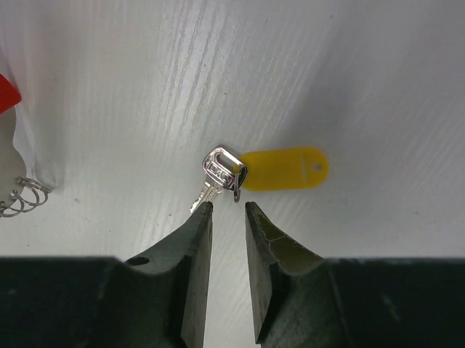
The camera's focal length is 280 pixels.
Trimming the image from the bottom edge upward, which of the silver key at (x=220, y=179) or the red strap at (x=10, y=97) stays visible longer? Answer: the red strap
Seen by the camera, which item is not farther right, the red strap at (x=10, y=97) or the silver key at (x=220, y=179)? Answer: the red strap
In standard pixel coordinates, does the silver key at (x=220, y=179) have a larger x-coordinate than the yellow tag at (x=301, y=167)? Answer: no
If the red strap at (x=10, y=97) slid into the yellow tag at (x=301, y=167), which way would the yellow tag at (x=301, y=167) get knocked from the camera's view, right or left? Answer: right
